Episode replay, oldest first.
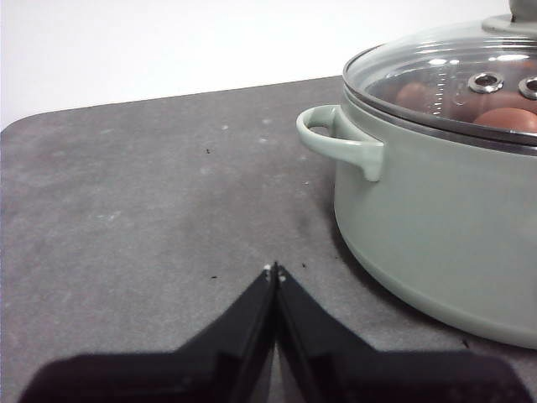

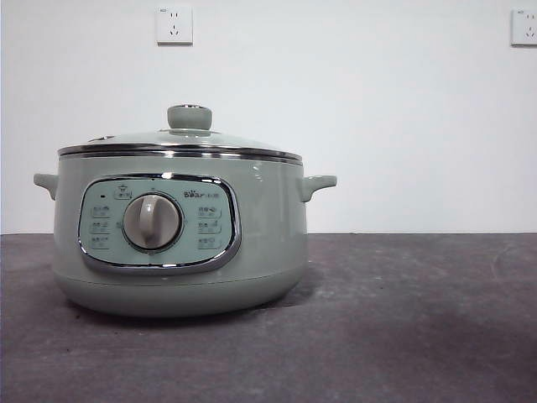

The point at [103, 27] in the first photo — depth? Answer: ~25.7 inches
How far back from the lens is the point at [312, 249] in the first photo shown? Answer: ~12.8 inches
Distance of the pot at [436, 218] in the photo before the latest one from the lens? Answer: ~8.1 inches
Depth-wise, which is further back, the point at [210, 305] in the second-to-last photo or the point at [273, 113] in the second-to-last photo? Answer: the point at [273, 113] in the second-to-last photo
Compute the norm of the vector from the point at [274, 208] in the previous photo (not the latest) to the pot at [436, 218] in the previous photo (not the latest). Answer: ~7.7 inches
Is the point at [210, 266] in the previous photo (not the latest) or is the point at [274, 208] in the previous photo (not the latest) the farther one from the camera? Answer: the point at [274, 208] in the previous photo (not the latest)
